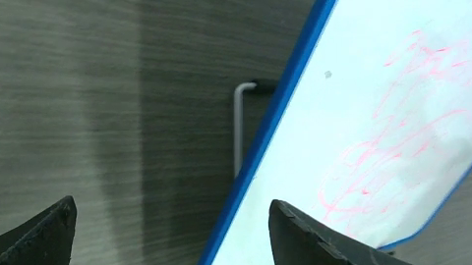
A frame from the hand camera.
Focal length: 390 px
For the fingers to line up with the whiteboard located at (382, 117), the hand should shift 106mm to the right.
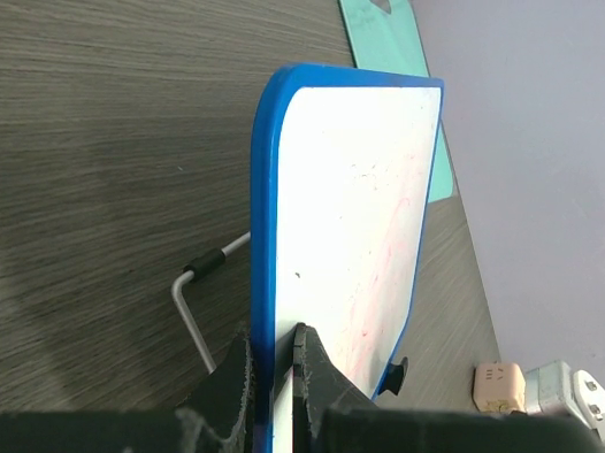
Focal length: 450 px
For the fingers to line up with the whiteboard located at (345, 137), the hand should shift 23mm to the right.
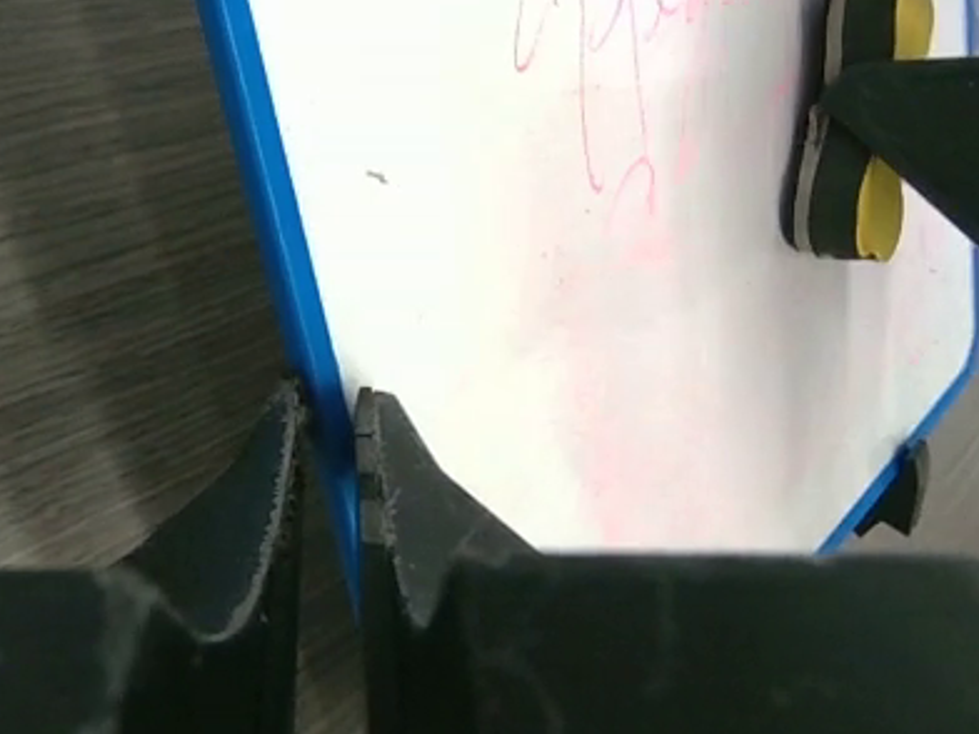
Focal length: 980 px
For the fingers to line up with the whiteboard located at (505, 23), the hand should shift 27mm to the right.
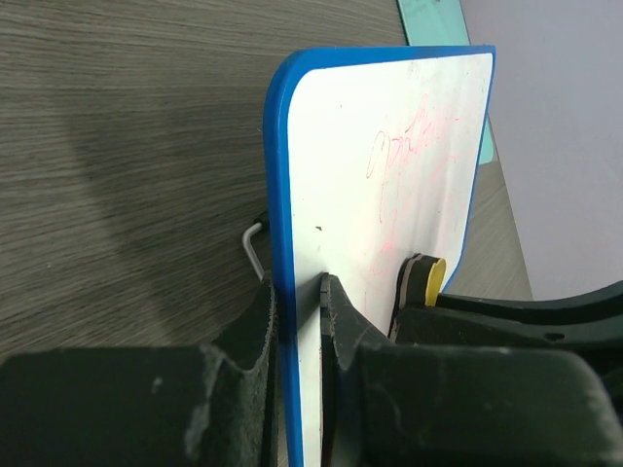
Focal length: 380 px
For the fingers to line up with the whiteboard located at (373, 130), the hand should shift 28mm to the right.
